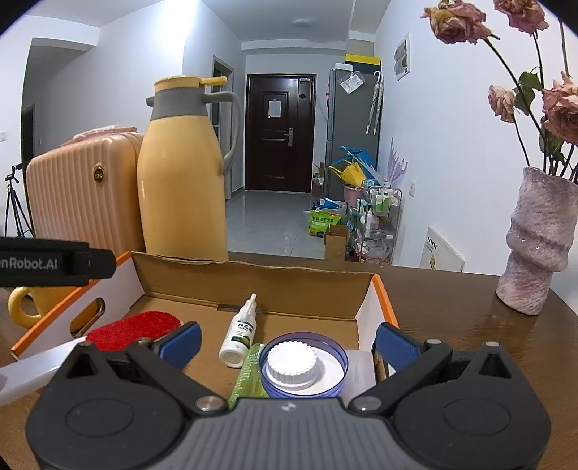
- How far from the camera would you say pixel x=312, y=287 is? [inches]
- Around 12.5 inches.
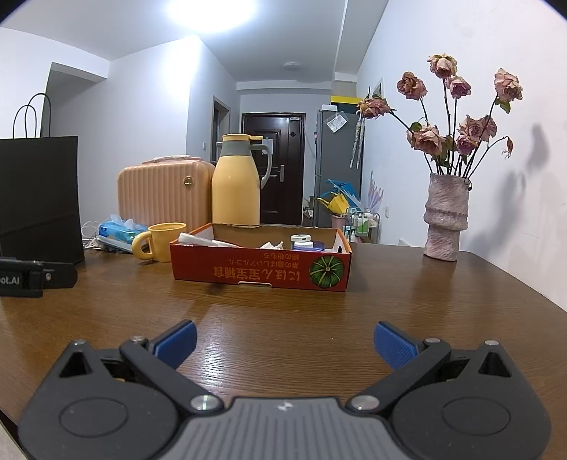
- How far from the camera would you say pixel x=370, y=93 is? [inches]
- Around 100.8 inches.
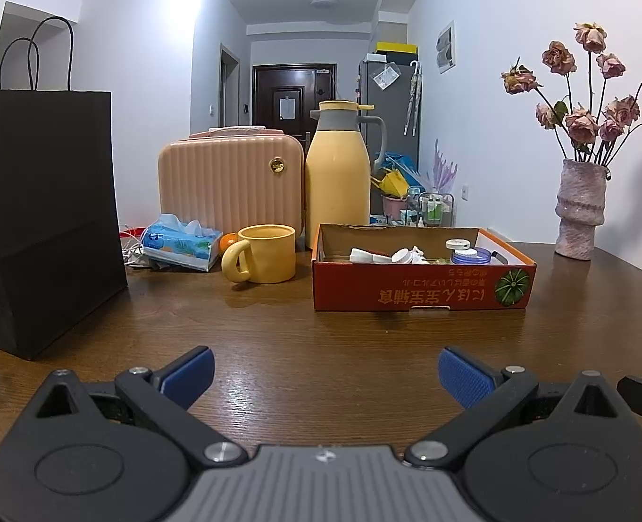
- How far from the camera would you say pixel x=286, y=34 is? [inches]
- Around 164.6 inches.
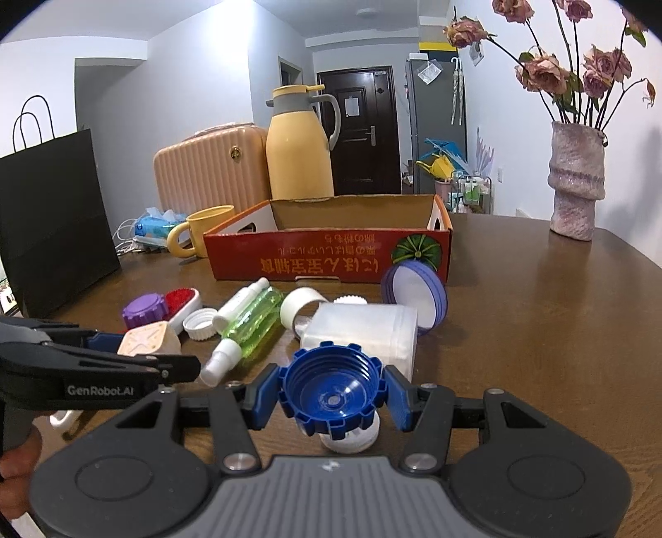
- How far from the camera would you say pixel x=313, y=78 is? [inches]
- Around 154.5 inches.
